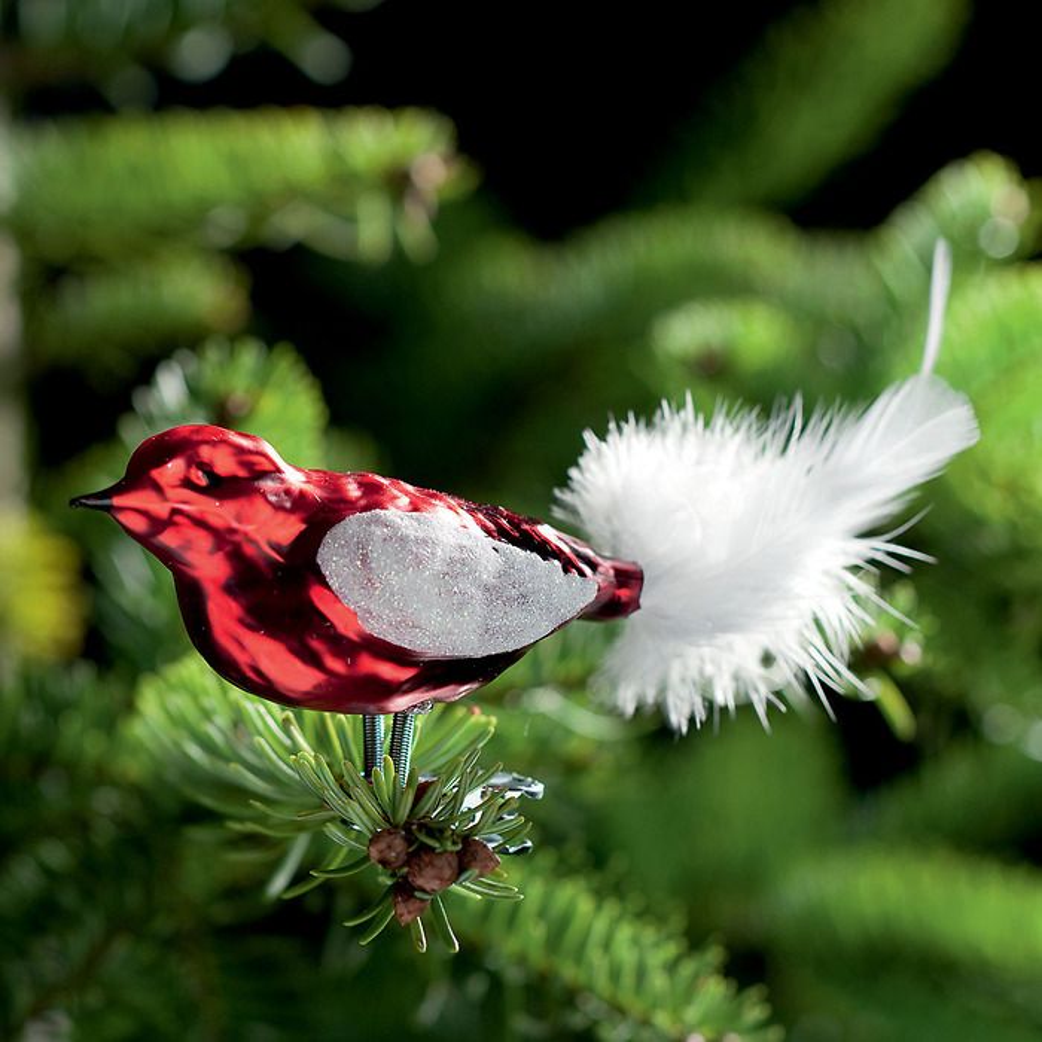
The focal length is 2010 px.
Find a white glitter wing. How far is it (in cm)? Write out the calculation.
Position in the image: (447, 584)
Edges: (319, 554), (581, 611)
Size in the image = √((581 - 319)² + (611 - 554)²) = 268 px
Real size ≈ 4.1 cm
Distance from the camera = focal length × real size / size in the image = 2010 × 4.1 / 268 = 30.8 cm
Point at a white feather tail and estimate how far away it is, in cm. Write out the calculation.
Position in the image: (755, 536)
Edges: (603, 670), (956, 393)
Size in the image = √((956 - 603)² + (670 - 393)²) = 449 px
Real size ≈ 7.6 cm
Distance from the camera = focal length × real size / size in the image = 2010 × 7.6 / 449 = 34.0 cm
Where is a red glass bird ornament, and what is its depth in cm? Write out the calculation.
Position in the image: (350, 576)
Edges: (73, 505), (636, 608)
Size in the image = √((636 - 73)² + (608 - 505)²) = 572 px
Real size ≈ 8.7 cm
Distance from the camera = focal length × real size / size in the image = 2010 × 8.7 / 572 = 30.6 cm
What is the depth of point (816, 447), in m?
0.342
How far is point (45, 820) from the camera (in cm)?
45.1
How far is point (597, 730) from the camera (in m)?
0.452
